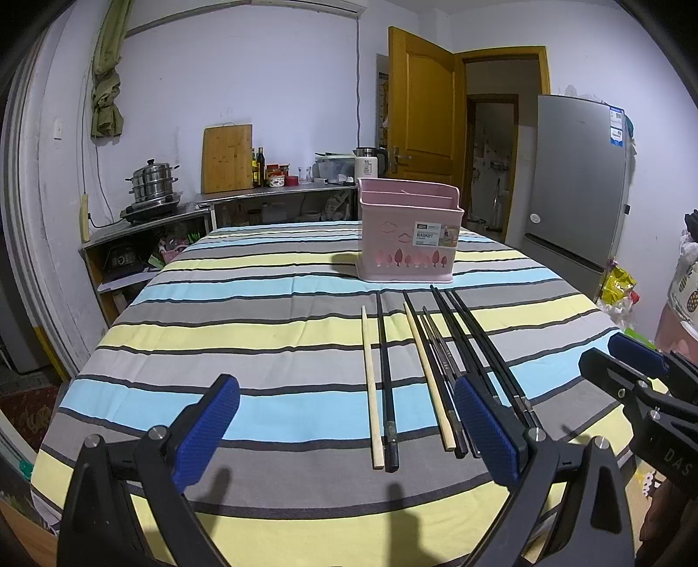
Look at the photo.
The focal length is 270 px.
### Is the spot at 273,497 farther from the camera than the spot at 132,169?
no

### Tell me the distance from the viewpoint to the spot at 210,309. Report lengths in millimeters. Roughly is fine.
303 millimetres

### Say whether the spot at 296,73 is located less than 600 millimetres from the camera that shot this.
no

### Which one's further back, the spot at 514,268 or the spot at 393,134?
the spot at 393,134

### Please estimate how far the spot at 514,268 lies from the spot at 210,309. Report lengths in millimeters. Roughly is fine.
498 millimetres

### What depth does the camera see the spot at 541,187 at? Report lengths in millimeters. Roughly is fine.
961 millimetres

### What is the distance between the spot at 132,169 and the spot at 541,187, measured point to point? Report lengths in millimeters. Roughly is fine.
2265 millimetres

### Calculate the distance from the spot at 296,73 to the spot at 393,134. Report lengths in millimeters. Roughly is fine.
813 millimetres

